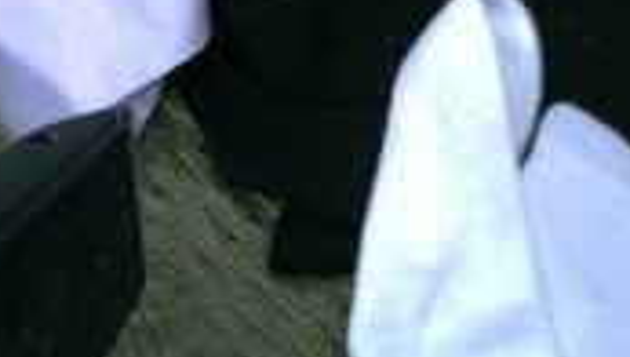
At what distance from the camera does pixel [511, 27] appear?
Depth: 22.7 cm.

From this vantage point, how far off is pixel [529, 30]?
Somewhere near 22.7 cm.

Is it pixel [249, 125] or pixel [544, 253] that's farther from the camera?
Pixel [249, 125] is further.

